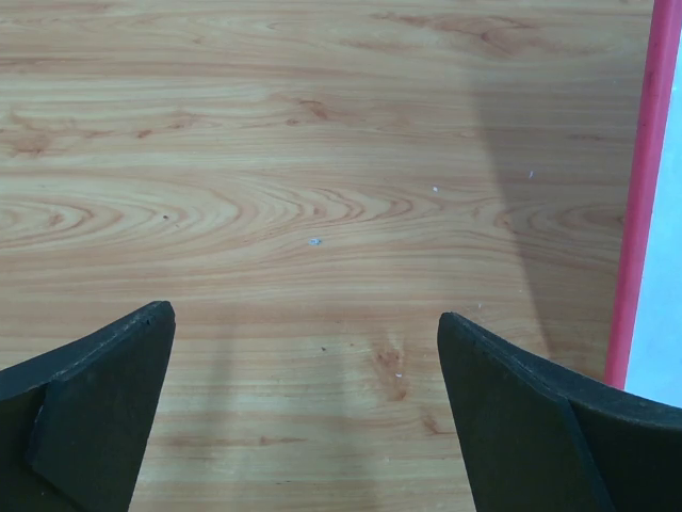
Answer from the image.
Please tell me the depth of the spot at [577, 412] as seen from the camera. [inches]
3.0 in.
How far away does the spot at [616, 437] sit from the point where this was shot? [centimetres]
6.6 cm.
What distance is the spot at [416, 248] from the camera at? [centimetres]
25.7 cm.
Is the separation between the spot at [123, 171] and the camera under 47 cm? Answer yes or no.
Yes.
